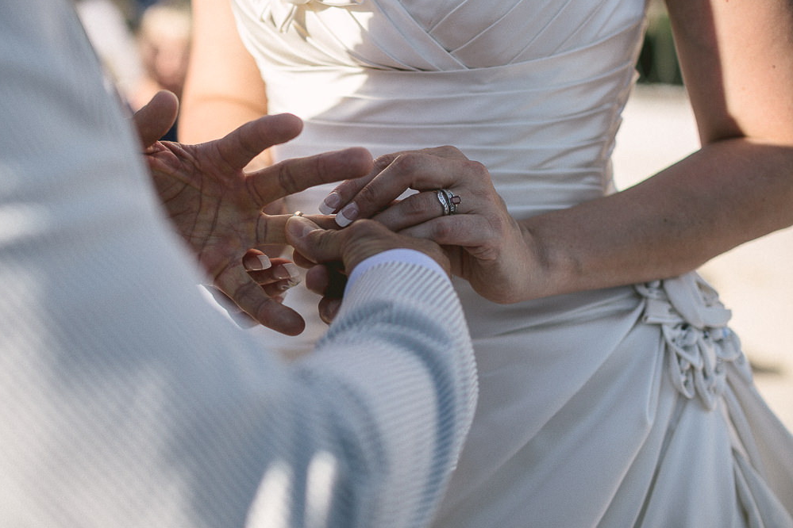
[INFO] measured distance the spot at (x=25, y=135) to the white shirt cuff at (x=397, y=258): 274 mm.
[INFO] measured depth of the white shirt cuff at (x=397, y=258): 628 mm.
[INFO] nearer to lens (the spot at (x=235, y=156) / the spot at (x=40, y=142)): The spot at (x=40, y=142).
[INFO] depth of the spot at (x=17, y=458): 453 mm.
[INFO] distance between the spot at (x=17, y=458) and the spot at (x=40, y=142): 165 mm.
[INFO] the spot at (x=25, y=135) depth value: 464 mm.
